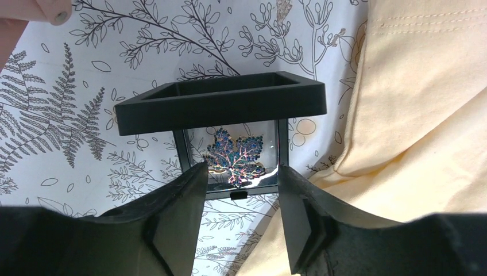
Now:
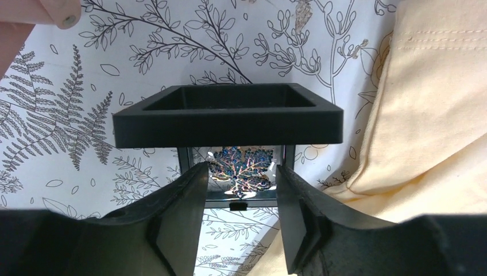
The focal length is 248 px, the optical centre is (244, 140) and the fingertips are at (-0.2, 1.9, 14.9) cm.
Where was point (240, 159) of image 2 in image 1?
[233, 149]
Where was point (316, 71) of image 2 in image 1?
[299, 60]
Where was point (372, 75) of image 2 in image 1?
[351, 61]
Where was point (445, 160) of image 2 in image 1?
[422, 138]
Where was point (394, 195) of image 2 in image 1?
[378, 174]
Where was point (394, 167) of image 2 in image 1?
[376, 147]
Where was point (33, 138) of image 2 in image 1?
[26, 138]
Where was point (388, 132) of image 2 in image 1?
[369, 114]
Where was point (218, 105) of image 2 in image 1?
[210, 91]
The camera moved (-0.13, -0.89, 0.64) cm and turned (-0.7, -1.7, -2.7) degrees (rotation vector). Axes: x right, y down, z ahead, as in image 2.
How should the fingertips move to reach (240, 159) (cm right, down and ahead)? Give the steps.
In image 1: (233, 149)
Lens distortion: small, but the parallax is too slight for a reliable depth
Estimated depth ≈ 14.8 cm
Right of the camera = (x - centre x) × depth / focal length = (240 - 244) × 14.8 / 248 = -0.2 cm
Down from the camera = (y - centre y) × depth / focal length = (159 - 140) × 14.8 / 248 = 1.1 cm
Offset = (right, down, depth) - fingertips = (-0.2, 1.1, 14.8) - (-0.2, 1.9, 14.9) = (0.0, -0.8, -0.1) cm
Between the fingers? yes
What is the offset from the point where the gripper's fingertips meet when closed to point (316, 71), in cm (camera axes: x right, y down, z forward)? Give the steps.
In image 1: (299, 60)
Lens distortion: small
With the camera's turn undone = (299, 60) rotated by (0.7, 1.7, 2.7) degrees = (311, 59)
Parallax in y = 59 - 71 = -12 px
Pixels from centre = 59 - 140 = -81 px
Depth = (focal length × move down - pixels from centre × move ahead) / parallax = (248 × (-0.89) - (-81) × 0.64) / (-12) = (-220.72 - (-51.84)) / (-12) = -168.88 / (-12) = 14.1 cm
Right of the camera = (x - centre x) × depth / focal length = (316 - 244) × 14.1 / 248 = 4.1 cm
Down from the camera = (y - centre y) × depth / focal length = (71 - 140) × 14.1 / 248 = -3.9 cm
Offset = (right, down, depth) - fingertips = (4.1, -3.9, 14.1) - (-0.2, 1.9, 14.9) = (4.3, -5.8, -0.8) cm
Between the fingers? no
